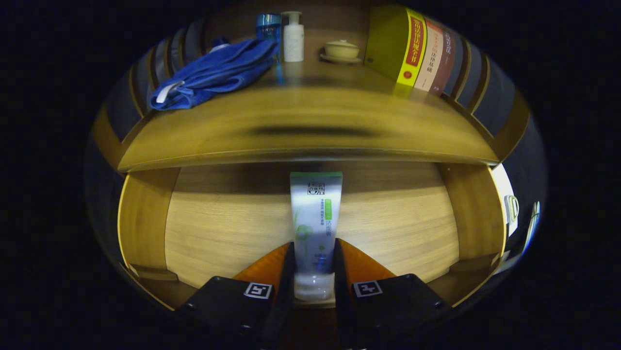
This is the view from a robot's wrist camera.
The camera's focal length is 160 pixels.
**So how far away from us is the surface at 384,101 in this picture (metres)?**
0.15

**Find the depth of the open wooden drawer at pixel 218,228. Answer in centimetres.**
18

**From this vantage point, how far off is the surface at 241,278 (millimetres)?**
73

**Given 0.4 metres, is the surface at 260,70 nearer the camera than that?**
yep

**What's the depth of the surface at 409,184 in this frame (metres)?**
0.23

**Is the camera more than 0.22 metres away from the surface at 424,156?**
nope

